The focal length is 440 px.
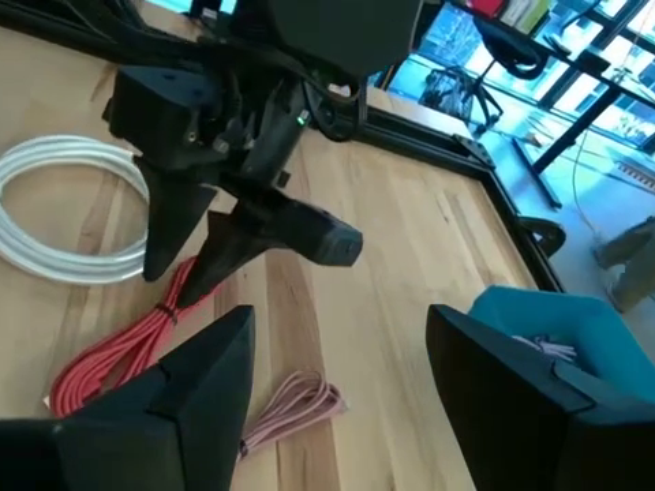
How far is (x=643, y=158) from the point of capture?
177.91 inches

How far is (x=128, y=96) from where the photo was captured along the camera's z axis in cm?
18.8

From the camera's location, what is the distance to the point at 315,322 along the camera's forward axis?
0.366 meters

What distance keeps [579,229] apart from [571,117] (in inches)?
68.43

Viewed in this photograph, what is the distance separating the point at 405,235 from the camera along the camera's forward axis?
0.508 meters

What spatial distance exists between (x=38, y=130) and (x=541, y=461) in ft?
1.403

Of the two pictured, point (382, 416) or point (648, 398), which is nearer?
point (382, 416)

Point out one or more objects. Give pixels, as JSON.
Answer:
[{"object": "cables", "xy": [299, 405]}]

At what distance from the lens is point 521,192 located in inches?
120.16

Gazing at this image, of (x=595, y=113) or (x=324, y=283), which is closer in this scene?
(x=324, y=283)

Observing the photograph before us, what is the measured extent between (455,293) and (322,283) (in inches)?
6.34

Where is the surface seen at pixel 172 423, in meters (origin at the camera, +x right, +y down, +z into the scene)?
(-0.020, 0.023, 0.056)

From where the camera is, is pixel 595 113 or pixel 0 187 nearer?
pixel 0 187

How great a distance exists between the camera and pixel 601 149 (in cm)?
421.5

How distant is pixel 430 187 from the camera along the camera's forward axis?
23.90 inches

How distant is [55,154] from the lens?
0.338 m

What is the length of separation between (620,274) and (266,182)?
3.167 m

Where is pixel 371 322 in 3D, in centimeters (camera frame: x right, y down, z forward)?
(3.9, 6.9, 39.5)
